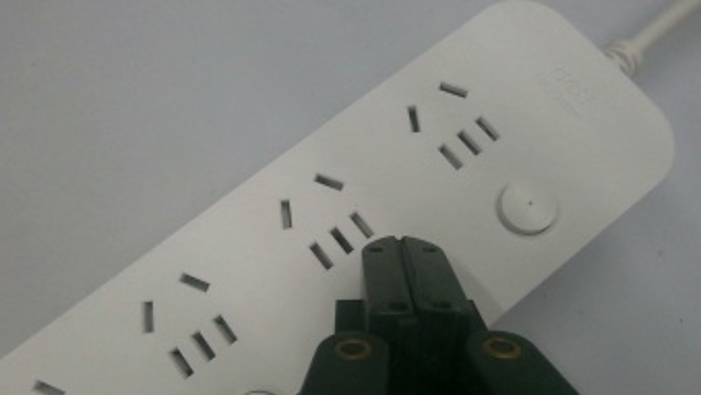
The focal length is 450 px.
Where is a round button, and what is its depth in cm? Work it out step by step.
Pixel: (528, 201)
Edges: (502, 196), (553, 222)
Apparent size = √((553 − 502)² + (222 − 196)²) = 57 px
Physical size ≈ 1.4 cm
Distance = focal length × physical size / apparent size = 450 × 1.4 / 57 = 11.1 cm
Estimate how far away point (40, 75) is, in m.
0.163
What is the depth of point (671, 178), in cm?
14.7
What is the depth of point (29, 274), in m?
0.147
